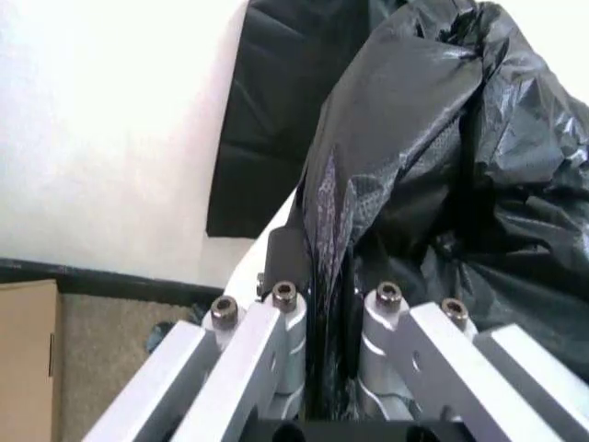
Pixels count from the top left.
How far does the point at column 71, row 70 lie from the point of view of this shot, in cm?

32.4 centimetres

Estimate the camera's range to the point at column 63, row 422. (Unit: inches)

16.9 inches

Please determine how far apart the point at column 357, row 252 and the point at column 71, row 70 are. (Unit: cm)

36.9 centimetres

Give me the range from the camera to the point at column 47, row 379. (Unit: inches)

15.6 inches

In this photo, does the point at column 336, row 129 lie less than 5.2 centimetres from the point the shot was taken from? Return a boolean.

False

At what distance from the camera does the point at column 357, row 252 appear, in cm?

10.1 centimetres

